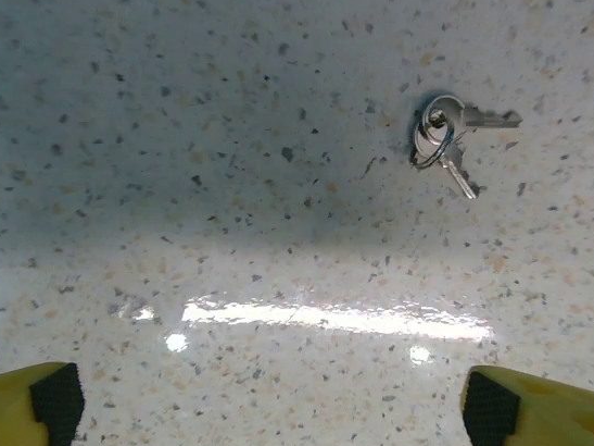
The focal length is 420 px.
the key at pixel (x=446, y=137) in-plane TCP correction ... 5.2 cm to the right, 4.1 cm up
